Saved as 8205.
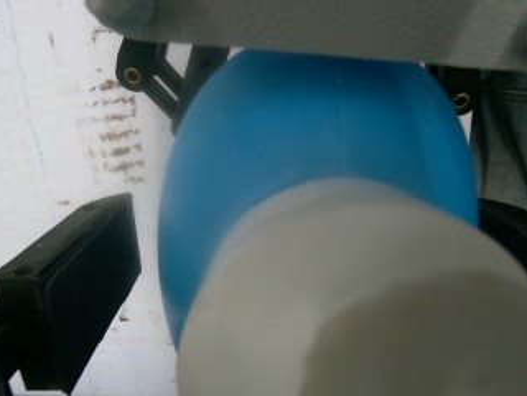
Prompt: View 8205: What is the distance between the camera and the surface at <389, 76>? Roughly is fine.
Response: 8 cm, roughly.

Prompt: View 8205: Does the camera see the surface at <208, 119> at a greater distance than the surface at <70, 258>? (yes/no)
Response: yes

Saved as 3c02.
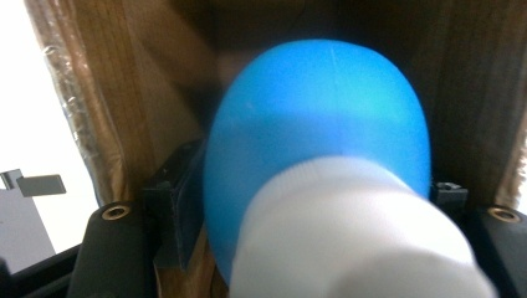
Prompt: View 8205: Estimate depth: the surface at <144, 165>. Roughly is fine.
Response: The depth is 25 cm.

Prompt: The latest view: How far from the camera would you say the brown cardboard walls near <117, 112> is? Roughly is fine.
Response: Around 7 cm.

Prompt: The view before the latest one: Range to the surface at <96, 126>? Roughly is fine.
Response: Maybe 25 cm.

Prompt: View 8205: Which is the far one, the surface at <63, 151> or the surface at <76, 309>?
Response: The more distant is the surface at <63, 151>.

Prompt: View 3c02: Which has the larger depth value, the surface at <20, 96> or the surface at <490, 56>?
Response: The surface at <20, 96>, I'd say.

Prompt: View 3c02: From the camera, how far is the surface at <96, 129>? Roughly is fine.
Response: 6 cm or so.

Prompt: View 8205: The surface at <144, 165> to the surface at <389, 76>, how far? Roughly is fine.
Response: Roughly 21 cm.

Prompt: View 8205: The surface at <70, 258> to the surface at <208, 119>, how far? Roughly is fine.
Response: I get 5 cm.

